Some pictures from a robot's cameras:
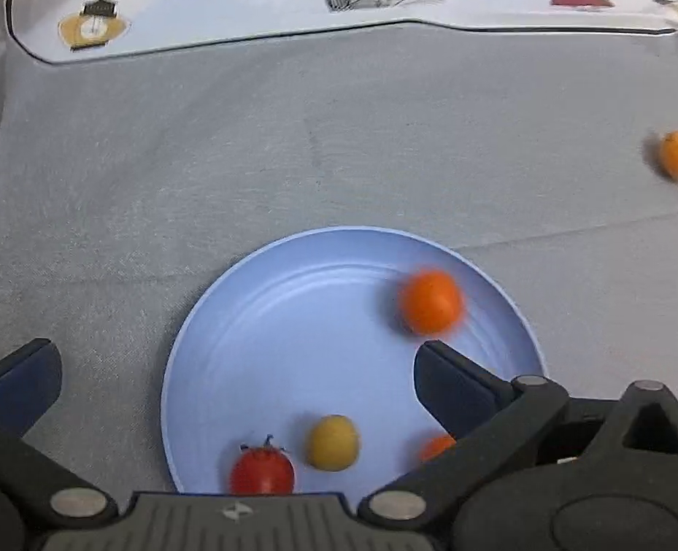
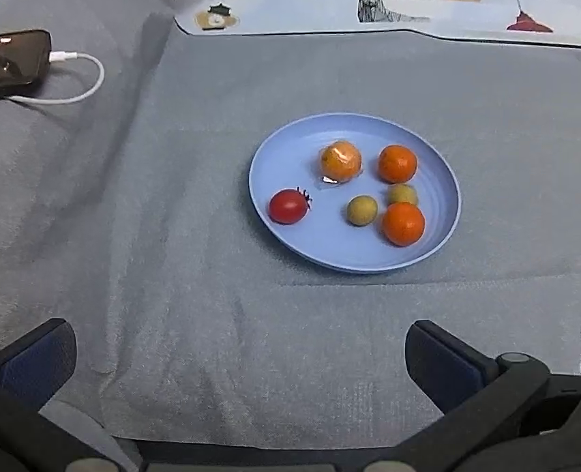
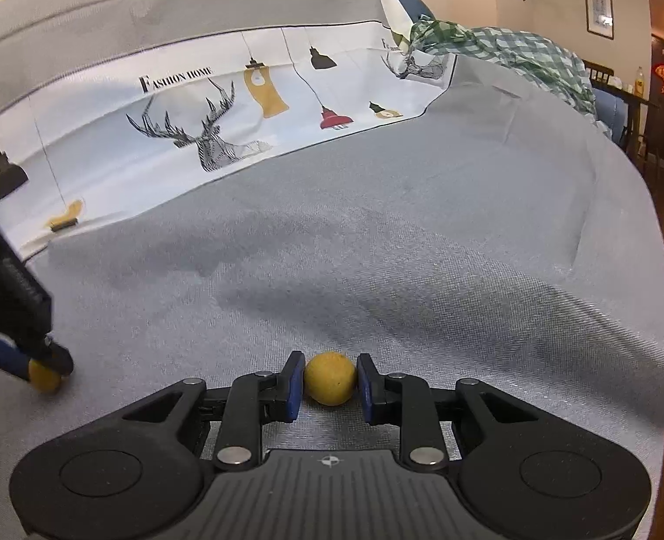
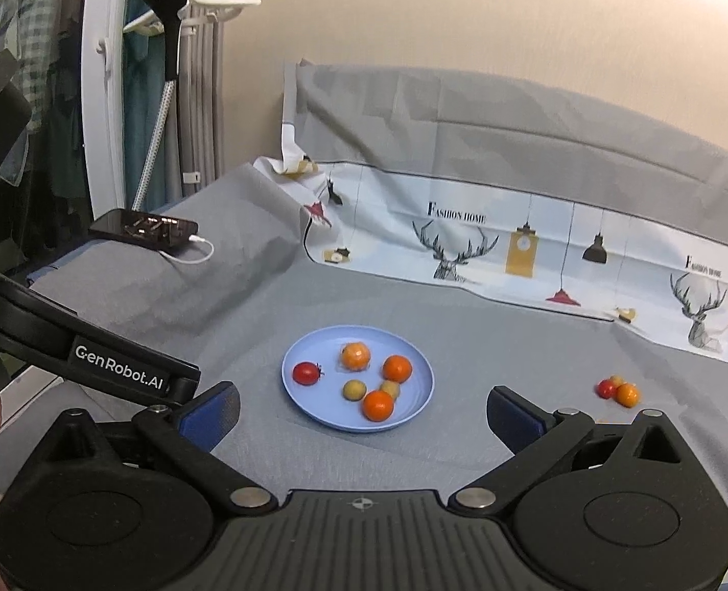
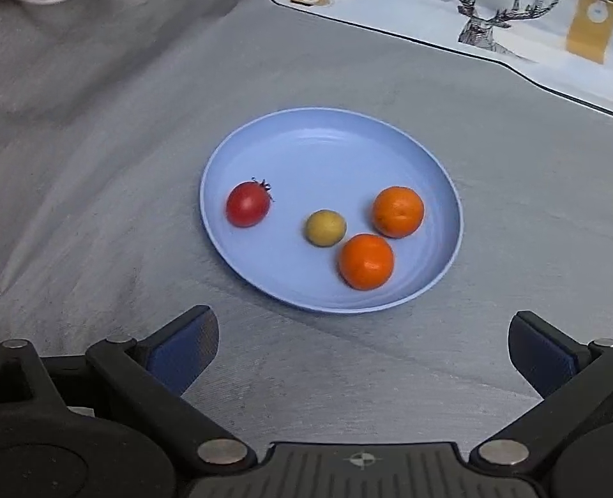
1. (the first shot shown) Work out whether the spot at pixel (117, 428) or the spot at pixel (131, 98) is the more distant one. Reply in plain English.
the spot at pixel (131, 98)
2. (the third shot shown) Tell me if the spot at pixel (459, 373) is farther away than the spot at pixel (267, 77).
No.
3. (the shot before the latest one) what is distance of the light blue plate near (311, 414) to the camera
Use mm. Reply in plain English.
Somewhere near 416 millimeters.
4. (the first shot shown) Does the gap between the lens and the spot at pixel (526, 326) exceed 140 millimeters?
Yes.
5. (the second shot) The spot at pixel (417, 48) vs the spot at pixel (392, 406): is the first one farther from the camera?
Yes.
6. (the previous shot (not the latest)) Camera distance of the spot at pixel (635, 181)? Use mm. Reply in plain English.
It's roughly 632 millimeters from the lens.
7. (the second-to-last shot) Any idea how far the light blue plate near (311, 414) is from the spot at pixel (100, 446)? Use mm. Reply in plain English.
I get 366 millimeters.
